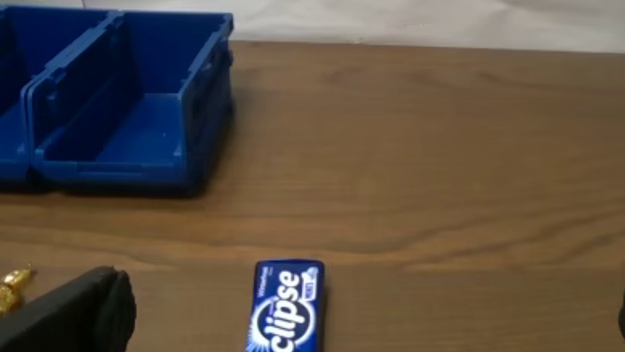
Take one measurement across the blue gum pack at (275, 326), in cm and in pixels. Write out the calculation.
Physical size ≈ 3.6 cm
Opposite edges: (249, 326), (323, 328)
Size in the image = √((323 - 249)² + (328 - 326)²) = 74 px
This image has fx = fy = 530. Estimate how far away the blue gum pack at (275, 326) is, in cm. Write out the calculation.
Distance from the camera = focal length · physical size / size in the image = 530 · 3.6 / 74 = 25.8 cm
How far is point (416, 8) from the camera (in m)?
0.605
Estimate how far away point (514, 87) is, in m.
0.558
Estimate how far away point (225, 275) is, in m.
0.314
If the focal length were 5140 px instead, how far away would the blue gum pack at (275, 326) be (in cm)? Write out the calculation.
Distance from the camera = focal length · physical size / size in the image = 5140 · 3.6 / 74 = 250.1 cm
